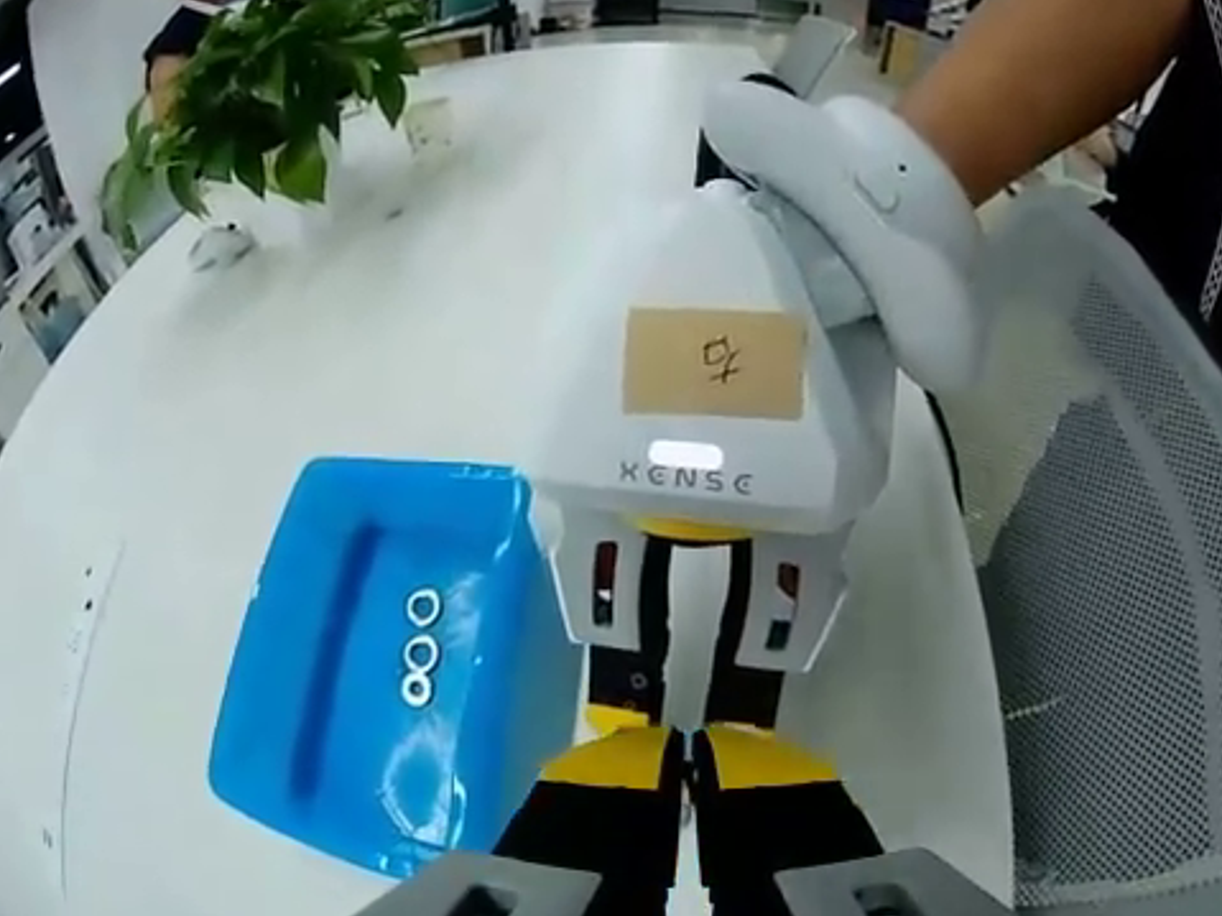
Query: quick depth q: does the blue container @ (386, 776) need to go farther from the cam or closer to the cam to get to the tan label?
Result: closer
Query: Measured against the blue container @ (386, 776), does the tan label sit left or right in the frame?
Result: right
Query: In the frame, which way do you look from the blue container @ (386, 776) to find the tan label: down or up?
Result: up
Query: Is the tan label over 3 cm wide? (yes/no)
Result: no
